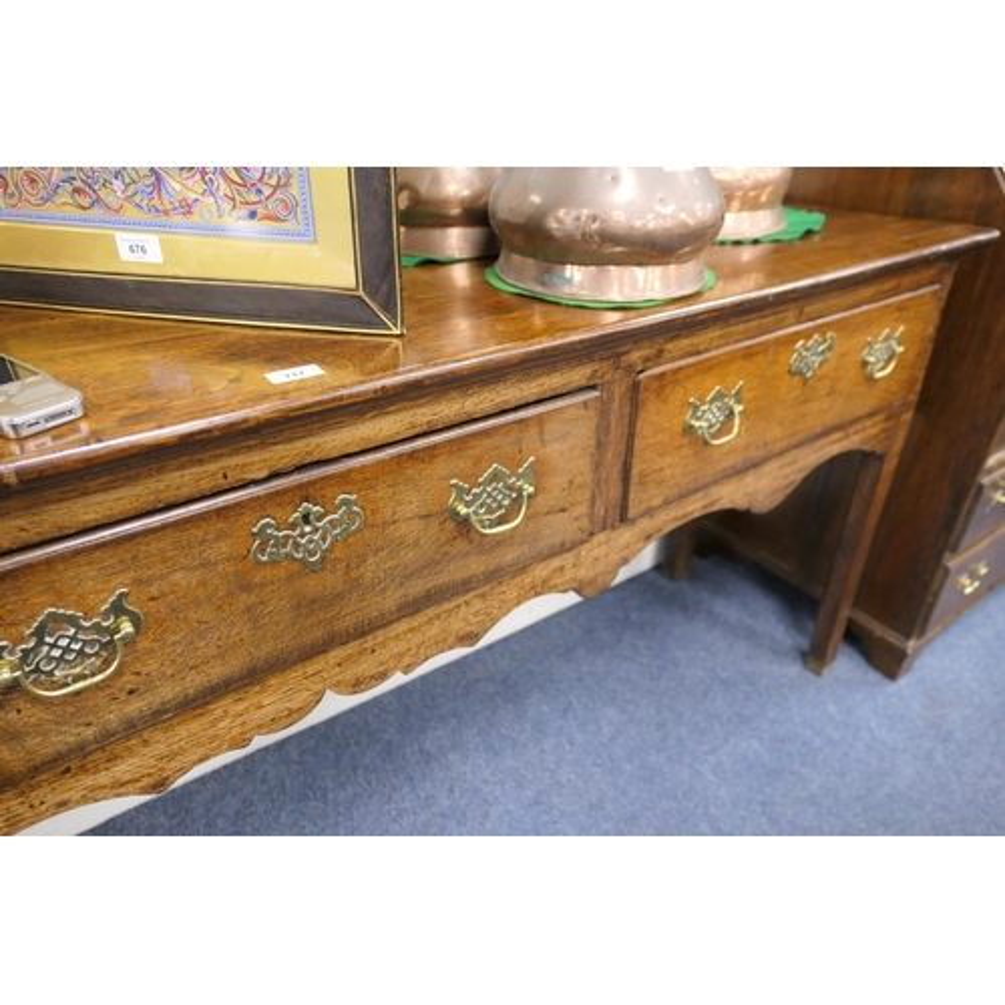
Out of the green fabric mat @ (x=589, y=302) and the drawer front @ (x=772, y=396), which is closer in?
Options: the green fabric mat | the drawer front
the green fabric mat

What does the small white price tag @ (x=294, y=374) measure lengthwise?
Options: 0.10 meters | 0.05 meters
0.05 meters

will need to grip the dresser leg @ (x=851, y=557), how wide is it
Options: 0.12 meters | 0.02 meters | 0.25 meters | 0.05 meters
0.05 meters

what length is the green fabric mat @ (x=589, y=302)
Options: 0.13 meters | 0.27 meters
0.27 meters

